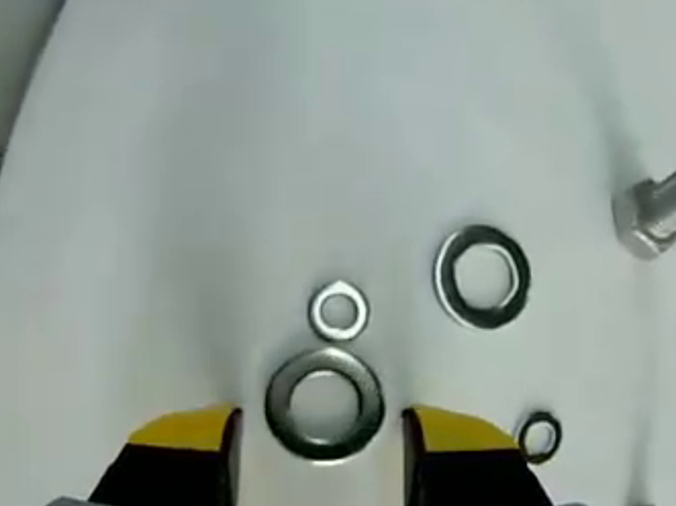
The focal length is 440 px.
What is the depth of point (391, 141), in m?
0.149
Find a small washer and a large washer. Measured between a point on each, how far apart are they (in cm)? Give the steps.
Small washer: at (340, 311), depth ~ 13.0 cm
Large washer: at (323, 405), depth ~ 12.0 cm
Gap across the image ~ 2.7 cm
Depth gap = 13.0 - 12.0 = 1.0 cm
Total distance = sqrt(gap across the image**2 + depth gap**2) = sqrt(2.7**2 + 1.0**2) = 2.9 cm
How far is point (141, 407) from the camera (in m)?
0.120
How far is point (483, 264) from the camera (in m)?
0.133
